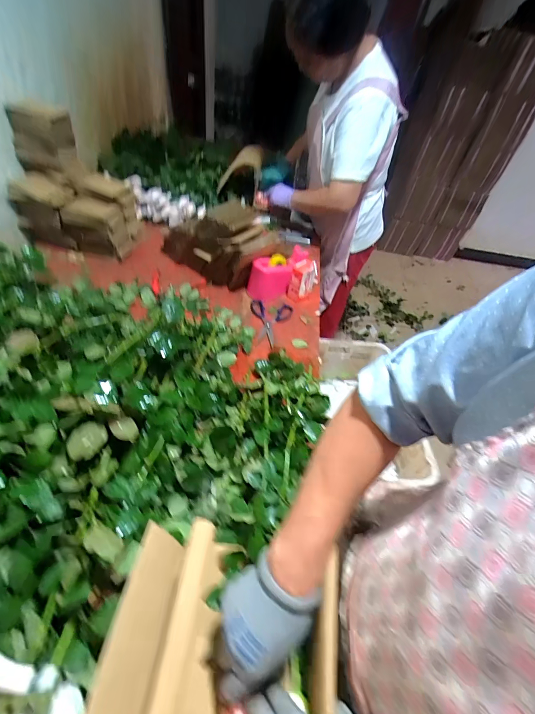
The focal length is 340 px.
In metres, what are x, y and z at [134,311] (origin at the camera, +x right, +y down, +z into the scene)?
(-0.364, -0.124, 0.920)

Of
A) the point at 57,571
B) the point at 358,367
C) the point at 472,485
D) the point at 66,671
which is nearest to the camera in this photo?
the point at 472,485

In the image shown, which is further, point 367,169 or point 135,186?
point 135,186

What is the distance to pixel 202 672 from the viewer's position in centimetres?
39.3

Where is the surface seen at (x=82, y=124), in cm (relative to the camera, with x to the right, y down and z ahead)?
(-64.3, -80.7, 117.4)

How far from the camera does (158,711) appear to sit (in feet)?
1.211

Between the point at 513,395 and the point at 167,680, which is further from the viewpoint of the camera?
the point at 167,680

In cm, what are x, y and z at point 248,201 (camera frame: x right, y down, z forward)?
(-8.1, -67.8, 147.1)

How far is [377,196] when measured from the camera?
1.251 metres

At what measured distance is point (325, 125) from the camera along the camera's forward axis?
1072 mm

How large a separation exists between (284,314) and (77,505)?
2.209 feet

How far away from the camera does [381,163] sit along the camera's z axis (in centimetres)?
114.4

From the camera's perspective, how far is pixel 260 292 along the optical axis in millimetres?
1106

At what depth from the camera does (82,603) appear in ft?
1.301

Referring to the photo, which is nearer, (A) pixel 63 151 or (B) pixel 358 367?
(A) pixel 63 151

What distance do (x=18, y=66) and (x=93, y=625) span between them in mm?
1286

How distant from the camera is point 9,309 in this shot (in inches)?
25.69

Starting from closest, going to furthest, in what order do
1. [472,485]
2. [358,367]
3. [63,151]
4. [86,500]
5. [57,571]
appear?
[472,485] < [57,571] < [86,500] < [63,151] < [358,367]

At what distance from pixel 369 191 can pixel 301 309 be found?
577mm

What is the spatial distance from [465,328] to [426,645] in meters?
0.240

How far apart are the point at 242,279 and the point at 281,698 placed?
89.7 cm

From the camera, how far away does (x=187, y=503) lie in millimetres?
564

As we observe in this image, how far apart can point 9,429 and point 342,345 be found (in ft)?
4.498
